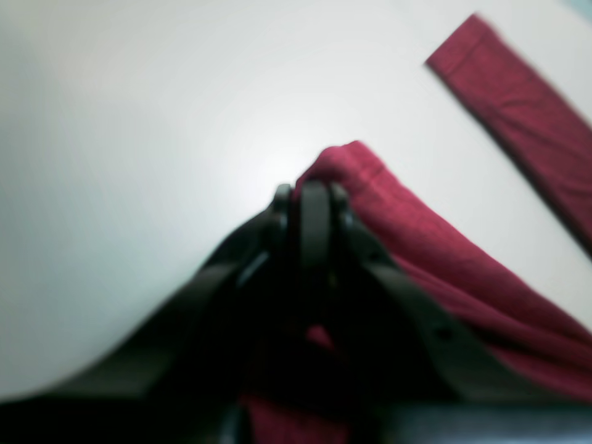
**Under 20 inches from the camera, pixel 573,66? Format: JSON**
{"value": true}

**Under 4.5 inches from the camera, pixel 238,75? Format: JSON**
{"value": false}

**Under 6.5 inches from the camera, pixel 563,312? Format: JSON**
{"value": false}

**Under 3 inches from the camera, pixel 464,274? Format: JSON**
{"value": false}

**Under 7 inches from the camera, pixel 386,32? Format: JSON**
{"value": false}

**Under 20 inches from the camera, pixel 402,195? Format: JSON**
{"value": true}

